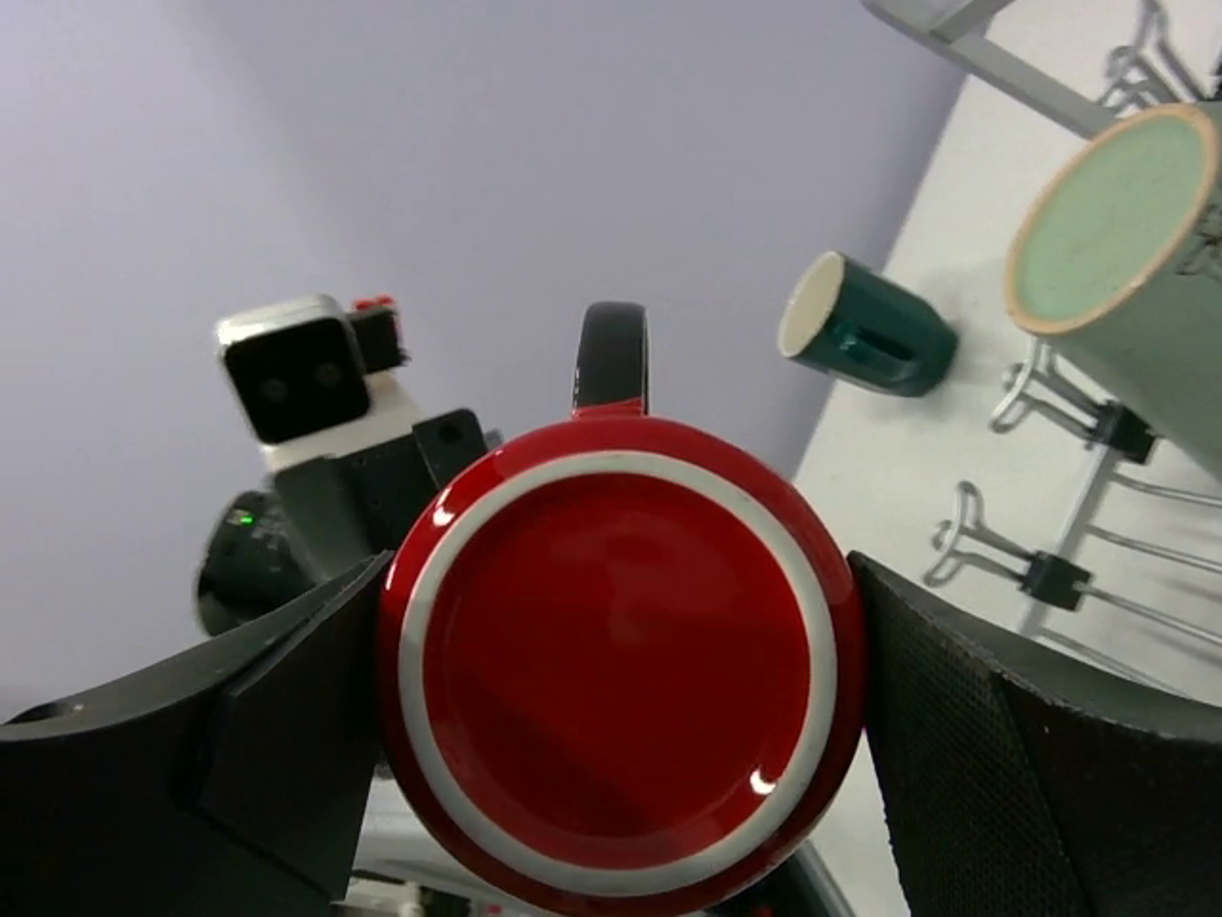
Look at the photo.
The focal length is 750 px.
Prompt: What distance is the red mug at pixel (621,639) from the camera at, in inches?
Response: 4.6

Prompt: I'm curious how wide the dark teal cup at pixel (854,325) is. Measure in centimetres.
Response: 7.4

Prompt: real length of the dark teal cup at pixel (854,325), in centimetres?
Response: 12.7

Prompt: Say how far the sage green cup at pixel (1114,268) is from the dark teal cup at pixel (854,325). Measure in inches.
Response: 12.2

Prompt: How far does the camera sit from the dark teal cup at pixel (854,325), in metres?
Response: 0.517

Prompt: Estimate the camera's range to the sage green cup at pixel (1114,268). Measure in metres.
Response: 0.210

